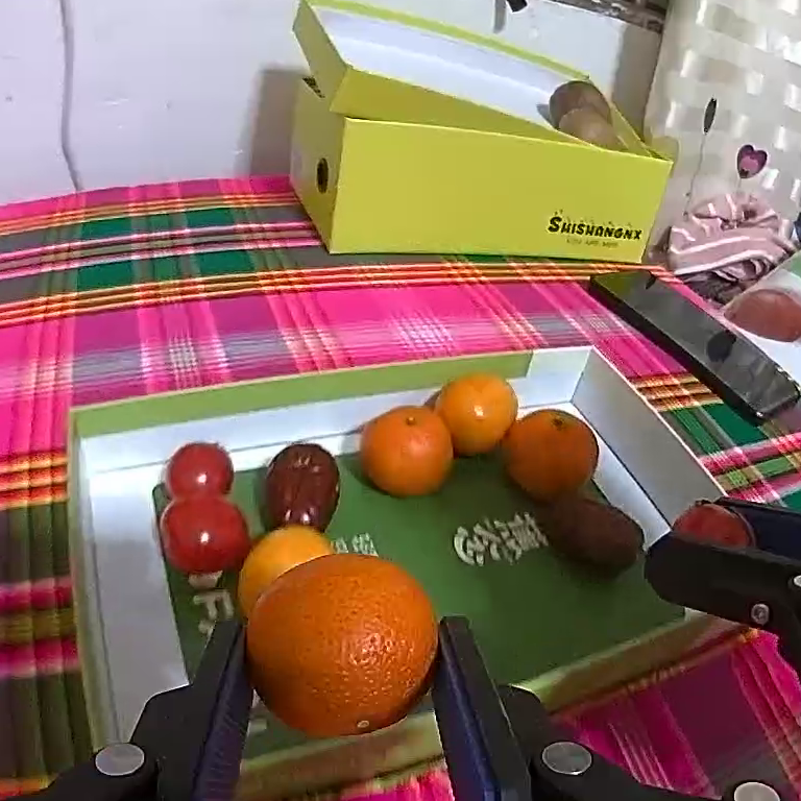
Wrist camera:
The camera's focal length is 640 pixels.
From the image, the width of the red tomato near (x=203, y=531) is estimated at 0.03 meters.
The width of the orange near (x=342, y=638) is 0.03 meters.
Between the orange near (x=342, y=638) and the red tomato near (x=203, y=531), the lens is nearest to the orange.
